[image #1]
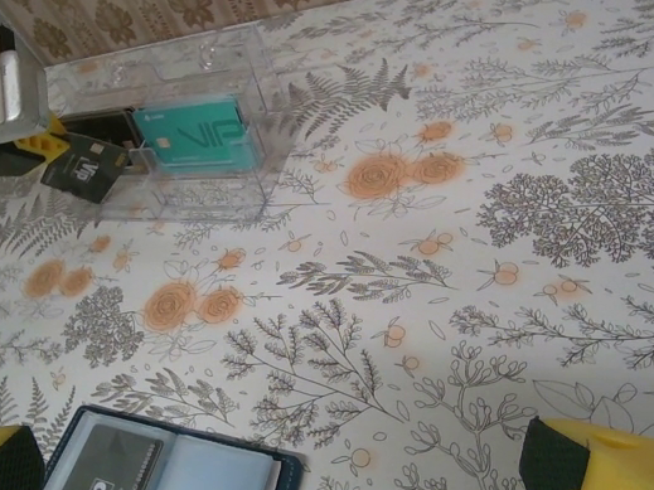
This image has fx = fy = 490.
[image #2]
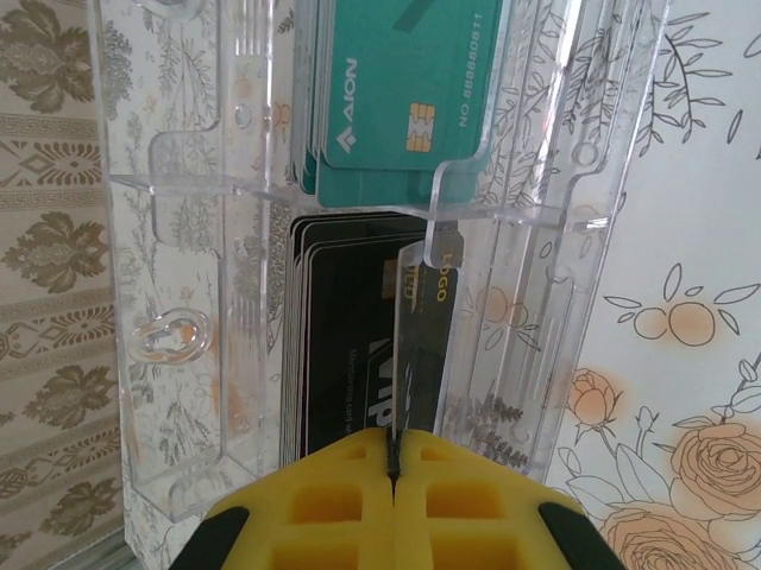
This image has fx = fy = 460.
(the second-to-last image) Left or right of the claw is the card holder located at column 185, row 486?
left
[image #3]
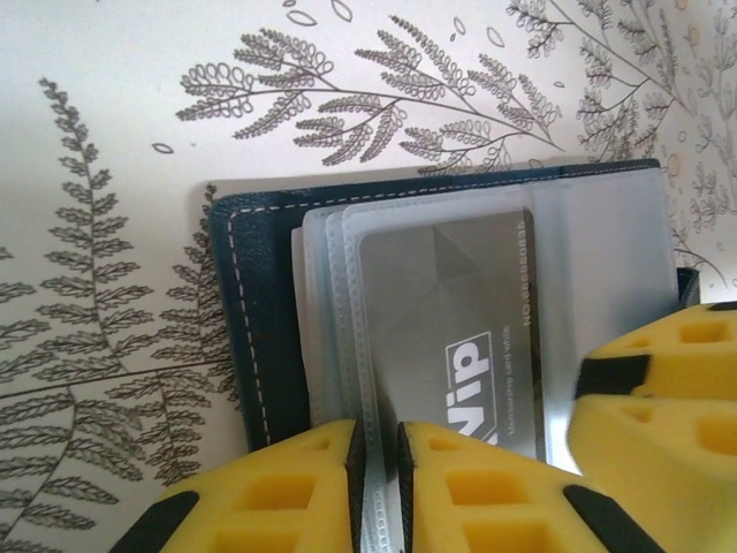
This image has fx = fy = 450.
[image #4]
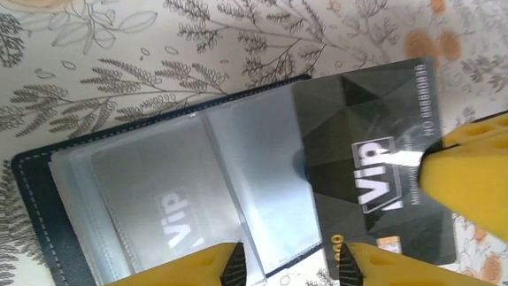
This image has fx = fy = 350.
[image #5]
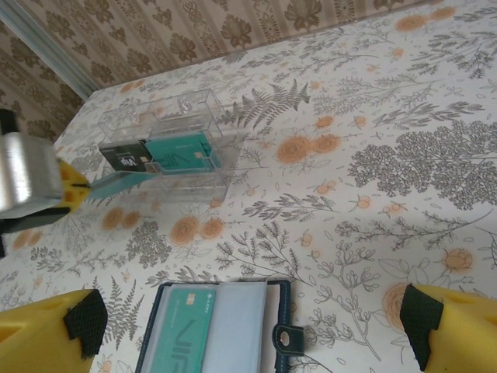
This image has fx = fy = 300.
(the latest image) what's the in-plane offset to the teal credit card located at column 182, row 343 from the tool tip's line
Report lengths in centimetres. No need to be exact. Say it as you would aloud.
left by six centimetres, down by eighteen centimetres
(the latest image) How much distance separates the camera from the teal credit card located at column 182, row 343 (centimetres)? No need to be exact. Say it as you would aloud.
twenty-nine centimetres
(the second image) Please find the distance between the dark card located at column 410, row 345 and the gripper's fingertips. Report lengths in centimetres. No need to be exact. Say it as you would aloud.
two centimetres
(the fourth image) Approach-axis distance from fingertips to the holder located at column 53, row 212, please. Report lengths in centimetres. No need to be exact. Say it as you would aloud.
five centimetres
